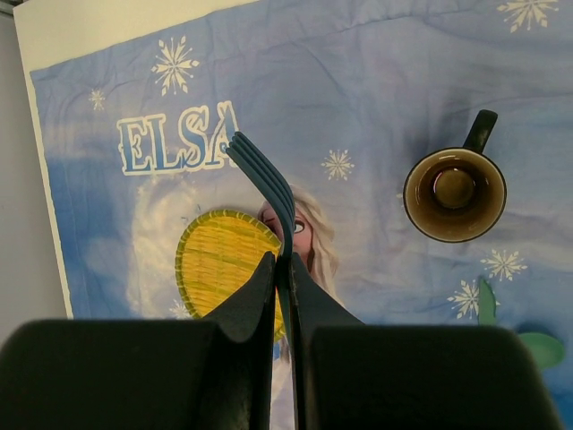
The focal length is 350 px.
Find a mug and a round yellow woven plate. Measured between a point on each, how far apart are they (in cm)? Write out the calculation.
Mug: pixel (454, 188), depth ≈ 31.4 cm
Round yellow woven plate: pixel (221, 248), depth ≈ 44.0 cm
Offset across the image ≈ 24.2 cm
Depth offset = 44.0 - 31.4 = 12.6 cm
Distance = sqrt(offset across the image^2 + depth offset^2) = sqrt(24.2^2 + 12.6^2) = 27.3 cm
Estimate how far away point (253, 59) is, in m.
0.383
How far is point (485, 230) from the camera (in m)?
0.246
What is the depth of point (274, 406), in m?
0.087
